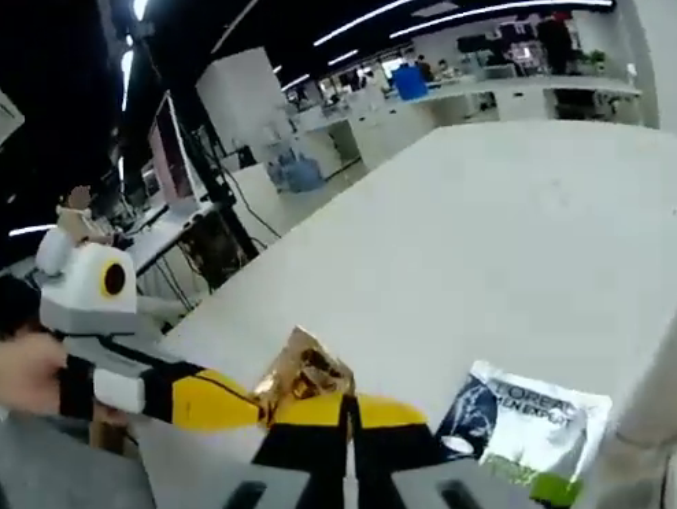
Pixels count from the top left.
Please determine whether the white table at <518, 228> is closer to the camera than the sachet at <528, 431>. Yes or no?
No
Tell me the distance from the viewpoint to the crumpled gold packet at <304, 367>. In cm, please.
It's about 13.1 centimeters away.
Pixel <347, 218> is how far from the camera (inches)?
Its depth is about 21.0 inches.
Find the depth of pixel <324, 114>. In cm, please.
The depth is 339.7 centimeters.
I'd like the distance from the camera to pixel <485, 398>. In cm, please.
Pixel <485, 398> sits about 16.7 centimeters away.
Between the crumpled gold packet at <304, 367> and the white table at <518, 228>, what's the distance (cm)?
Close to 31.7 centimeters.
